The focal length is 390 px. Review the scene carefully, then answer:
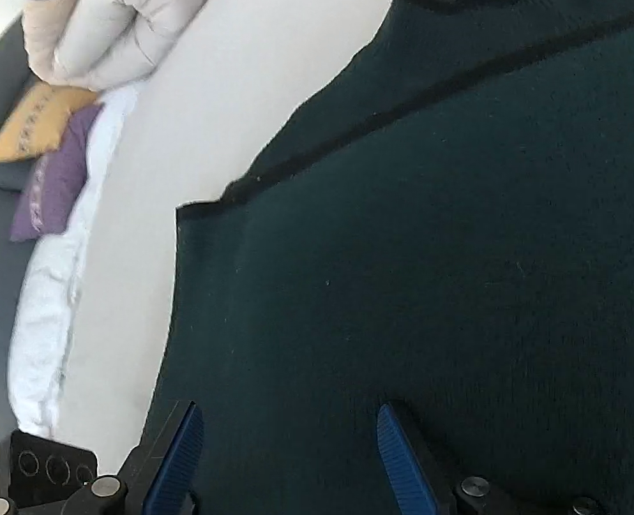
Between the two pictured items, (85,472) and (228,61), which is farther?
(228,61)

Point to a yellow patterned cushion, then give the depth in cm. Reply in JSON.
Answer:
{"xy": [36, 121], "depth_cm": 98.0}

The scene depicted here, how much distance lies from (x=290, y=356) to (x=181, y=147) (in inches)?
14.54

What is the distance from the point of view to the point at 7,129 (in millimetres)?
1000

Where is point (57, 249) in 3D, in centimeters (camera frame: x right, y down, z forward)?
(-67.4, -4.1, 86.9)

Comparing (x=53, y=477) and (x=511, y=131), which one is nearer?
(x=511, y=131)

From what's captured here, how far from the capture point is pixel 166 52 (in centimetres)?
76.8

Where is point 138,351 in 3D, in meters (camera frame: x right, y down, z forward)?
(-0.194, 0.098, 0.386)

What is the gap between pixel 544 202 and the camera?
0.357ft

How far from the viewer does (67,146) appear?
91.3 centimetres

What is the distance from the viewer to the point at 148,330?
1.220 feet

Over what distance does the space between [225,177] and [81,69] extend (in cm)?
92.4

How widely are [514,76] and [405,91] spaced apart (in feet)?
0.177

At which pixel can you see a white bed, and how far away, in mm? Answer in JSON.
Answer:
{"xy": [199, 108], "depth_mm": 446}

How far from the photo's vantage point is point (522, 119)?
12.3 cm

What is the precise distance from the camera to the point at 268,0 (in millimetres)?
399

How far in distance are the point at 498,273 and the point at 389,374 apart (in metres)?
0.050

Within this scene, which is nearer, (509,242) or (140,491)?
(140,491)

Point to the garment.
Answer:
(525, 293)

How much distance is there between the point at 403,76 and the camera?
0.170 meters

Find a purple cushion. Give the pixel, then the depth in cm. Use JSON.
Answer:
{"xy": [55, 188], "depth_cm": 90.4}

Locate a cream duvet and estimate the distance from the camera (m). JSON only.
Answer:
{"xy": [122, 6], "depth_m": 0.631}
